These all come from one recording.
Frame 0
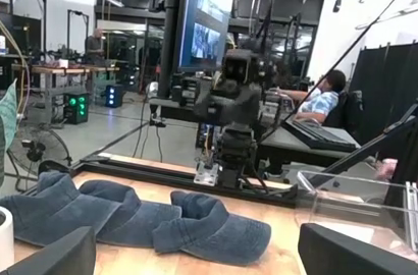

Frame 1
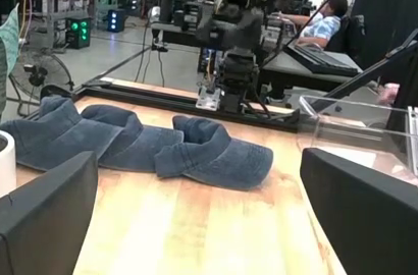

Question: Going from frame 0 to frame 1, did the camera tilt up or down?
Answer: down

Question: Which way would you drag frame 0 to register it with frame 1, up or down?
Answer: up

